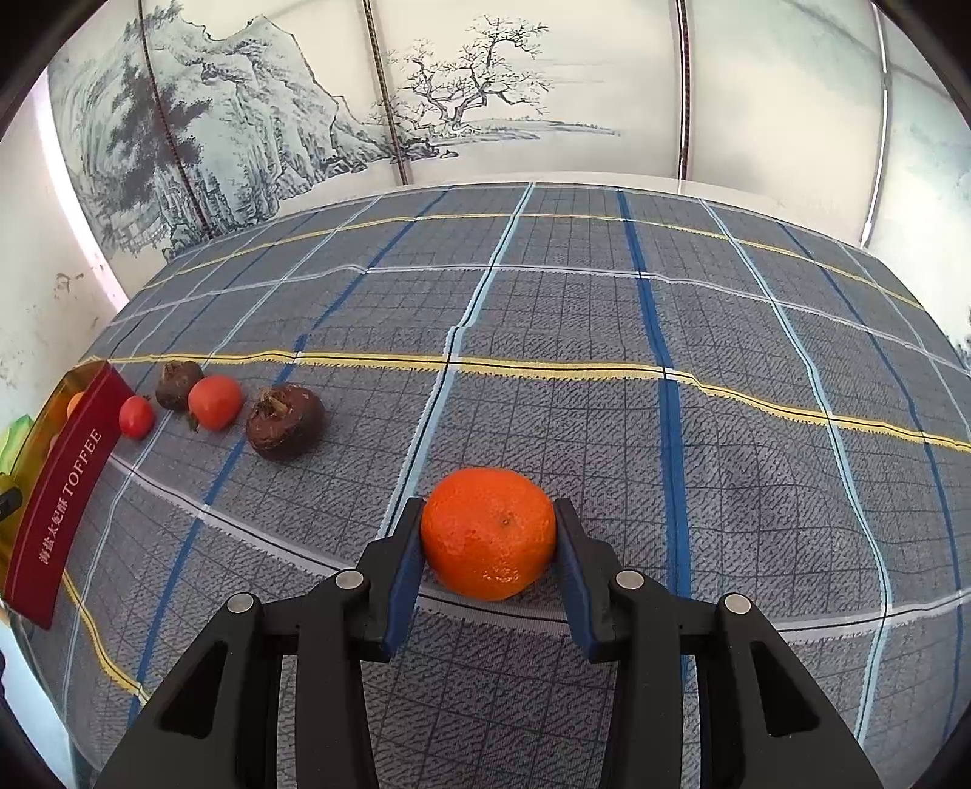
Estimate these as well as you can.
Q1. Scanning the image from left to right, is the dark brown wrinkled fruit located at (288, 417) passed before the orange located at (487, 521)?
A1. Yes.

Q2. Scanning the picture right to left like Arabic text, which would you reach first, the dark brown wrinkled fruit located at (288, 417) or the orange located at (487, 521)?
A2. The orange.

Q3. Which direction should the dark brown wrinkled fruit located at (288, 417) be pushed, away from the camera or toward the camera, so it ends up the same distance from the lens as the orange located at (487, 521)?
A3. Toward the camera.

